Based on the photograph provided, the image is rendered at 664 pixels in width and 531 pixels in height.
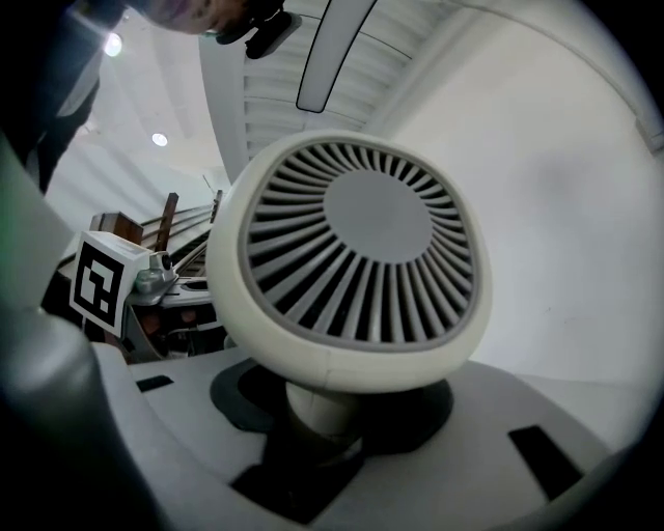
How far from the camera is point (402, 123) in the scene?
2.036 ft

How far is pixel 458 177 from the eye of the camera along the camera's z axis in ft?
1.357
